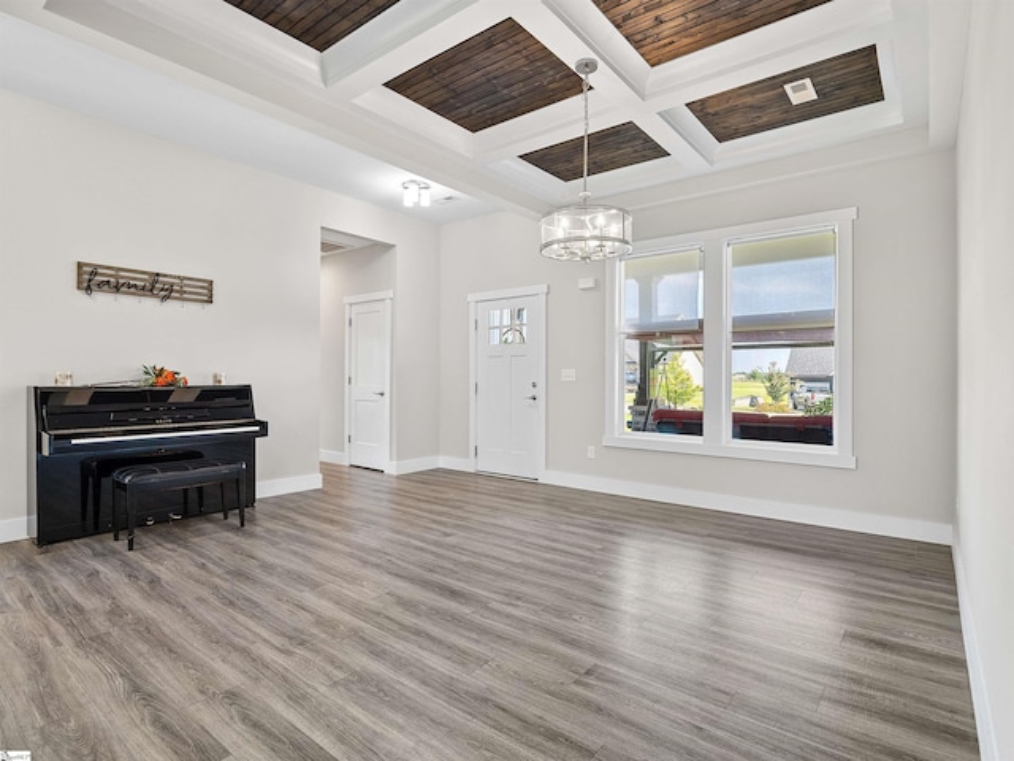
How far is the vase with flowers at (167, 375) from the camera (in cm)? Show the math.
Edges: (142, 378), (187, 379)
True span ≈ 35.8 cm
Span in the image = √((187 − 142)² + (379 − 378)²) = 45 px
Focal length ≈ 560 px
Distance = focal length × true span / span in the image = 560 × 35.8 / 45 = 445.5 cm
